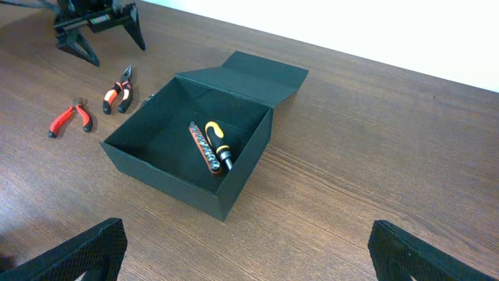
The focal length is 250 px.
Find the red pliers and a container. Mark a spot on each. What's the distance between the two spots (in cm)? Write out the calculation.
Red pliers: at (58, 122), depth ≈ 49.2 cm
Container: at (168, 176), depth ≈ 33.6 cm
Gap in the image plane ≈ 27.7 cm
Depth gap = 49.2 - 33.6 = 15.6 cm
Total distance = √(gap in the image plane² + depth gap²) = √(27.7² + 15.6²) = 31.8 cm
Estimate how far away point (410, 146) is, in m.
0.471
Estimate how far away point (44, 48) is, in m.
0.683
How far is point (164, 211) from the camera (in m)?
0.386
